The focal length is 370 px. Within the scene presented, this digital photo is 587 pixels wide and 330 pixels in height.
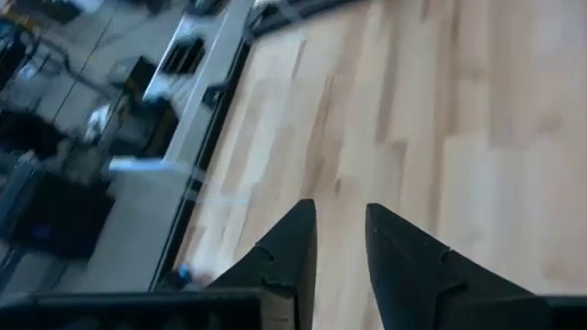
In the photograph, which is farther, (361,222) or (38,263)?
(38,263)

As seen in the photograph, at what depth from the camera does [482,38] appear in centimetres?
41.9

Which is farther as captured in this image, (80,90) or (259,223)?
(80,90)

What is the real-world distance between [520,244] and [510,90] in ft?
0.53

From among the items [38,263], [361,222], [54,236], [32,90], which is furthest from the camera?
[32,90]

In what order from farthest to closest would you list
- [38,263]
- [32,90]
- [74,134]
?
[32,90] > [74,134] > [38,263]

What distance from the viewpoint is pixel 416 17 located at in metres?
0.50

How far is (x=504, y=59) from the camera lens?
391 mm

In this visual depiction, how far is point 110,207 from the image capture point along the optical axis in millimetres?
2703

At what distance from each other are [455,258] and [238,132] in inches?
23.09

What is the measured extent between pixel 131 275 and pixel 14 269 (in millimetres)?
1509

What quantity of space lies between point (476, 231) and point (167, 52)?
0.47 metres

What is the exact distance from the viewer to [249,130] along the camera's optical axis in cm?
62.1

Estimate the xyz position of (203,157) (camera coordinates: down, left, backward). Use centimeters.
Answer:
(-1.3, 15.6, -64.8)

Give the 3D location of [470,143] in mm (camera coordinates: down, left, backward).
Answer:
(-22, -185, -374)

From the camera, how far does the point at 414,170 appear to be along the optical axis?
40.2 cm

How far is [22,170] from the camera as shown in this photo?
99.55 inches

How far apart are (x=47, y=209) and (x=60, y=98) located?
2.05 m

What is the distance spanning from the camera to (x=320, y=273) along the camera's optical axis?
41.8 cm

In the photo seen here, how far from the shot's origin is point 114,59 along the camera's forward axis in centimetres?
387.5

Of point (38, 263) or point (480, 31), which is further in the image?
point (38, 263)

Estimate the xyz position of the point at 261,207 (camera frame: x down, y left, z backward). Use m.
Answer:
(0.060, 0.045, -0.524)

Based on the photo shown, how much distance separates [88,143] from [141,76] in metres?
0.73
